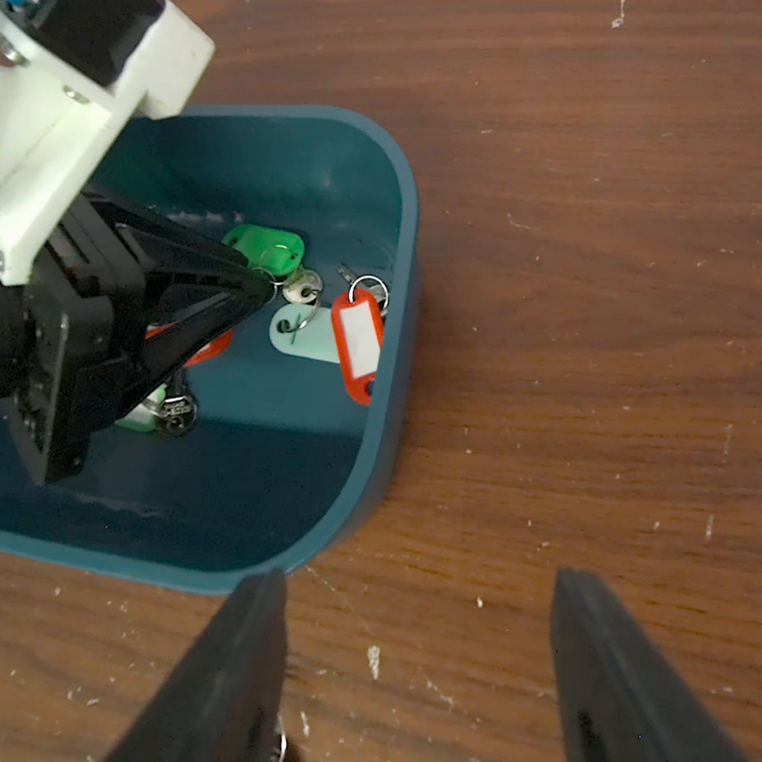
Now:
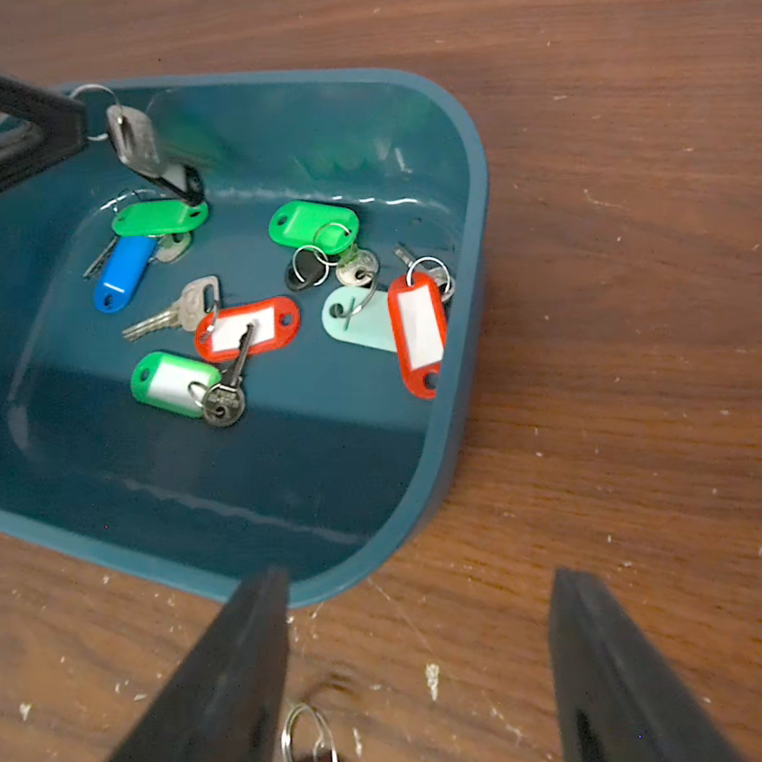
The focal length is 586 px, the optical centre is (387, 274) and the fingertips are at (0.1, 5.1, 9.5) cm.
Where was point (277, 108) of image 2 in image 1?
[225, 140]
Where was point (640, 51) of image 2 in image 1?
[554, 92]
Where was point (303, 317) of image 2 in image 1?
[251, 333]
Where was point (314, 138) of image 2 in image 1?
[261, 167]
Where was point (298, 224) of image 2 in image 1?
[246, 246]
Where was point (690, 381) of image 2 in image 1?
[597, 381]
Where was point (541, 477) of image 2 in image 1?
[471, 472]
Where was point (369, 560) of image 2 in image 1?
[305, 551]
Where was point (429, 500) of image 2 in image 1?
[364, 495]
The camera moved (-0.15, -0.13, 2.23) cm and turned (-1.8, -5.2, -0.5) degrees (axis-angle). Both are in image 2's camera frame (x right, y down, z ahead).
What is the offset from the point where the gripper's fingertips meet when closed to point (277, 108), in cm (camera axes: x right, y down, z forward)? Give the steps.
Same point in image 1: (225, 140)
Lens distortion: small, but non-square pixels can throw off triangulation
Depth by eye ~ 23.7 cm
Right of the camera ~ -4.5 cm
Down from the camera ~ -6.3 cm
From the fingertips = (right, down, depth) - fingertips = (-4.5, -6.3, 23.7) - (0.1, 5.1, 9.5) = (-4.6, -11.4, 14.2) cm
Between the fingers? no
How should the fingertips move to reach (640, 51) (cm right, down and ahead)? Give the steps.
Same point in image 1: (554, 92)
Lens distortion: small
Without the rotation = (554, 92) rotated by (1.8, 5.2, 0.5) degrees = (617, 67)
Disparity in x = 617 - 640 = -23 px
Pixels from centre = 617 - 387 = 230 px
Depth = (focal length * move right - pixels from centre * move ahead) / disparity = (586 * (-0.15) - 230 * 2.23) / (-23) = (-87.9 - 512.9) / (-23) = -600.8 / (-23) = 26.1 cm
Right of the camera ~ 11.2 cm
Down from the camera ~ -9.3 cm
From the fingertips = (right, down, depth) - fingertips = (11.2, -9.3, 26.1) - (0.1, 5.1, 9.5) = (11.1, -14.4, 16.6) cm
Between the fingers? no
